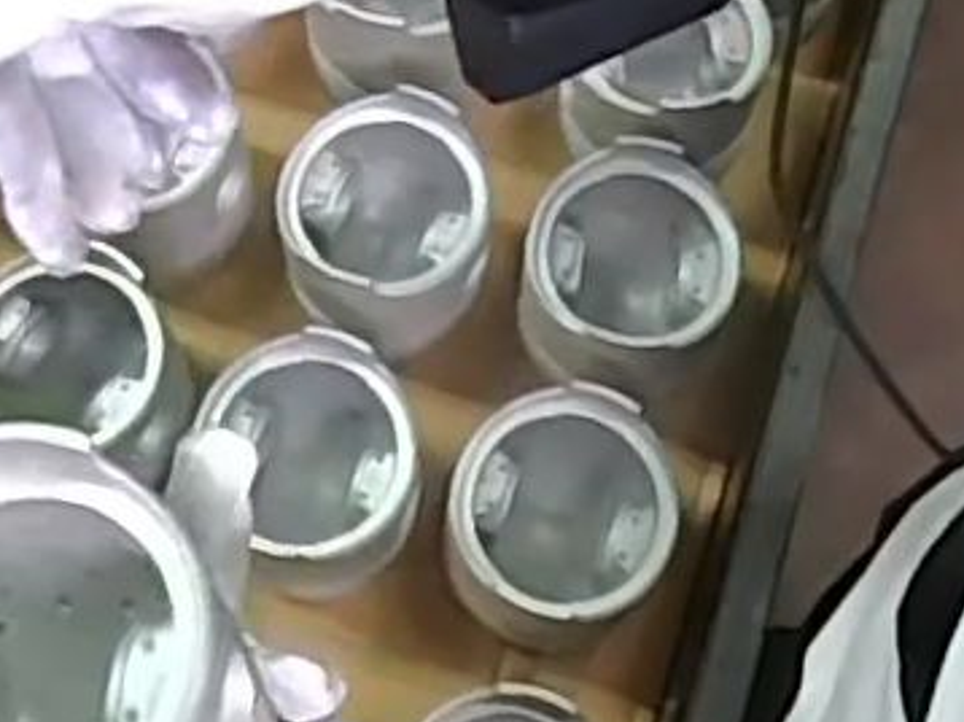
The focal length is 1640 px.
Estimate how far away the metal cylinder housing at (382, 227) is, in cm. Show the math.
Opposite edges: (389, 92), (389, 362)
Physical size: about 11.1 cm
Size in pixels = 362 - 92 = 270 px
Depth = focal length * physical size / size in pixels = 1640 * 11.1 / 270 = 67.4 cm
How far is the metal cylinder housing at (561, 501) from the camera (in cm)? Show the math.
Opposite edges: (561, 386), (561, 647)
Physical size: about 10.3 cm
Size in pixels = 647 - 386 = 261 px
Depth = focal length * physical size / size in pixels = 1640 * 10.3 / 261 = 64.7 cm
